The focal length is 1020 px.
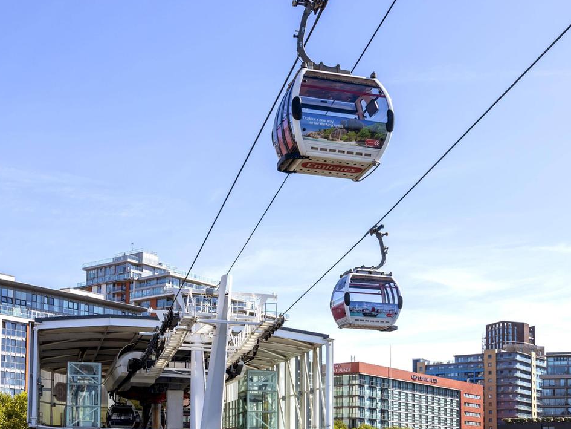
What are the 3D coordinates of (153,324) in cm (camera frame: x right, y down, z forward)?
(-838, 694, 6511)

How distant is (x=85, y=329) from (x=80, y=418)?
18.1ft

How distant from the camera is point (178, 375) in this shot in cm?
6275

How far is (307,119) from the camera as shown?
67.2 ft

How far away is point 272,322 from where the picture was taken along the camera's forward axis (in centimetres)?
4167

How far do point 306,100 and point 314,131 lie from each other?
2.09ft

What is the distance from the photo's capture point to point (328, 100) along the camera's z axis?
2075 centimetres

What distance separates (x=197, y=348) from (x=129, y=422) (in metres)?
21.8

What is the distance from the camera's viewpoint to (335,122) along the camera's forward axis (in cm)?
2072

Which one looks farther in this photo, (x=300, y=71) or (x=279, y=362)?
(x=279, y=362)

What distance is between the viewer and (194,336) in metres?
45.6

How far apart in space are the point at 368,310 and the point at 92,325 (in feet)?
93.1

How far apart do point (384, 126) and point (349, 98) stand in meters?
0.92

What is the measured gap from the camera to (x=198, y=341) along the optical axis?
45604 mm

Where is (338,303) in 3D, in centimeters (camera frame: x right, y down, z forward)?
(195, 329, 3771)

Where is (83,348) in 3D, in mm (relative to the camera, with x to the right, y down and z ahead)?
(-14254, 9445, 72825)

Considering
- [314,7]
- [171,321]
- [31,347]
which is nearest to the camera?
[314,7]

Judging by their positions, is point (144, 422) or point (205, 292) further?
point (144, 422)

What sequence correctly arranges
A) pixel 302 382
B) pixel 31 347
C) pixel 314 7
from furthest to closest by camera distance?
pixel 302 382
pixel 31 347
pixel 314 7

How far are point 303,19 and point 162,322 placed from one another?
28.0 meters

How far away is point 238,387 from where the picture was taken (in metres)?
70.0

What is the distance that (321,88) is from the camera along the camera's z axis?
2076 cm
